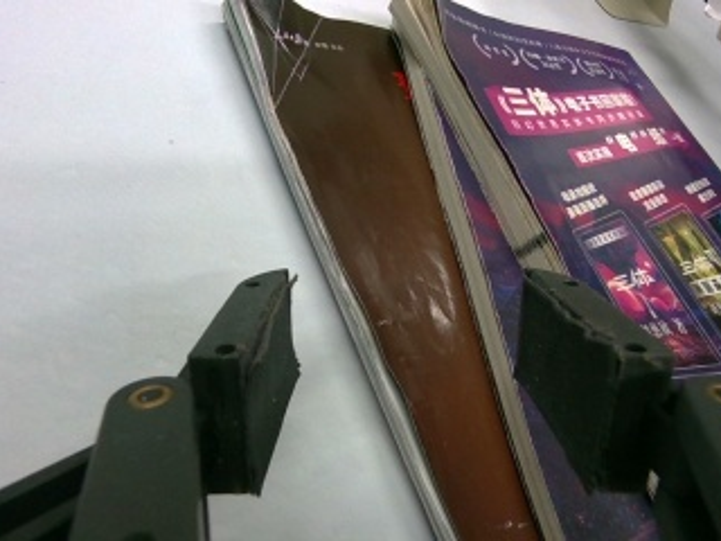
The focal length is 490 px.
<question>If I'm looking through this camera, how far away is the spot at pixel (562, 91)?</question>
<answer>About 9.2 in</answer>
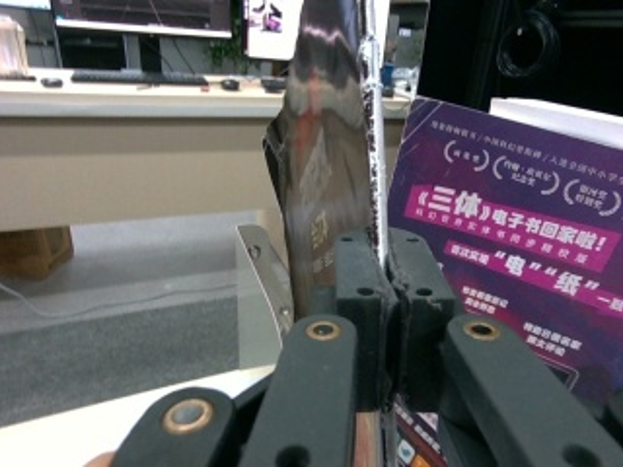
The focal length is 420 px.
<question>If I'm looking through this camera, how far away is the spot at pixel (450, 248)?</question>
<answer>About 11.1 in</answer>
